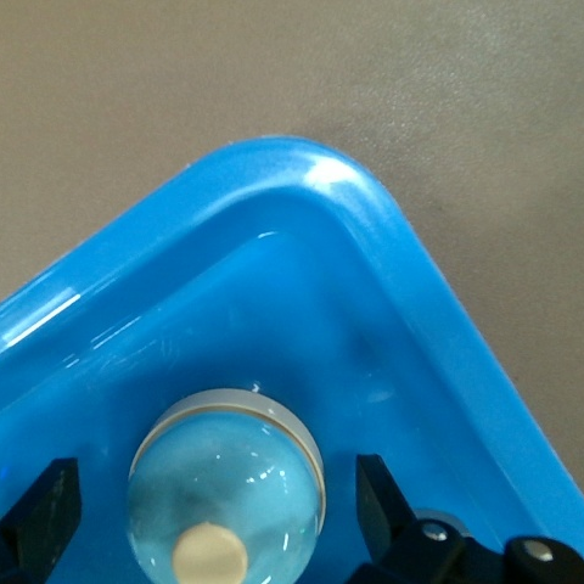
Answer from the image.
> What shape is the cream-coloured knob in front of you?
Round
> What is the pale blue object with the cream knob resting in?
It is resting in a bright blue tray.
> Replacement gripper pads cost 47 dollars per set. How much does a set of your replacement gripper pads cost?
A set of replacement gripper pads costs 47 dollars.
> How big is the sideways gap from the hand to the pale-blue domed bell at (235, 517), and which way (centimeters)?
Best guess: 0.7 centimetres right.
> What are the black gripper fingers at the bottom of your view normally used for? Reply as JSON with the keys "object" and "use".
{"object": "gripper fingers", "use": "grasping and holding things"}
